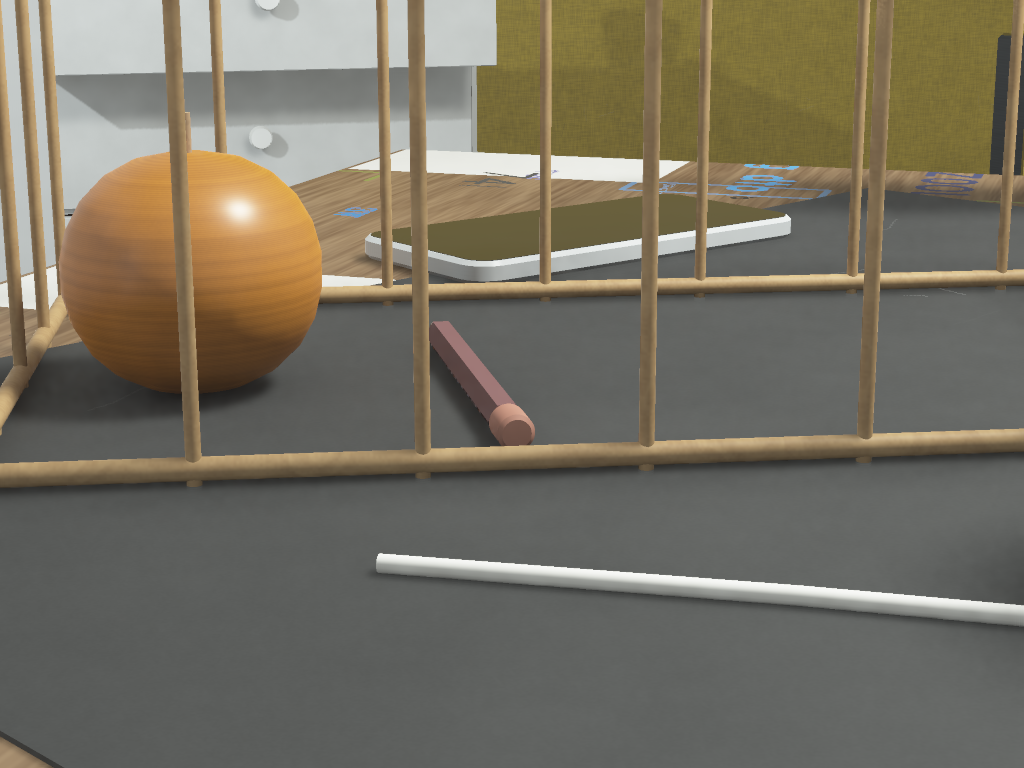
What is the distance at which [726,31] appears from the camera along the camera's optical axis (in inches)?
134.48

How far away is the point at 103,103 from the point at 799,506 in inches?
73.39

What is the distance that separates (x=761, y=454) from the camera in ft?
1.356

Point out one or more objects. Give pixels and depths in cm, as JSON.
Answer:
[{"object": "phone", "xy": [577, 238], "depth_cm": 65.0}]

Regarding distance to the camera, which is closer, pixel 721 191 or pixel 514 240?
pixel 514 240

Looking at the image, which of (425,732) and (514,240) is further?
(514,240)

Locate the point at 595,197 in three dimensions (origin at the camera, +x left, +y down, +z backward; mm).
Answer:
(-36, -81, -799)

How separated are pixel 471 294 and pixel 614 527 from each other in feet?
0.715

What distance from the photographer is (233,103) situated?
2171 mm

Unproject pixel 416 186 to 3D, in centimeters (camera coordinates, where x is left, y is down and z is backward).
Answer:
(2.0, -4.2, -39.0)

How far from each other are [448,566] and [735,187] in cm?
50.9

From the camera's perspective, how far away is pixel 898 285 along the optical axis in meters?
0.597

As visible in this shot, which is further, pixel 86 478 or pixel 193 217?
pixel 193 217

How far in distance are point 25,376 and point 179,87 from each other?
127mm

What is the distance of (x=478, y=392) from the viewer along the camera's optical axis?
17.80 inches

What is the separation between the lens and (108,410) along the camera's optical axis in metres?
0.462

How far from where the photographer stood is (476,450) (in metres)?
0.407

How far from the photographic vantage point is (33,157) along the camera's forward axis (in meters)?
0.513
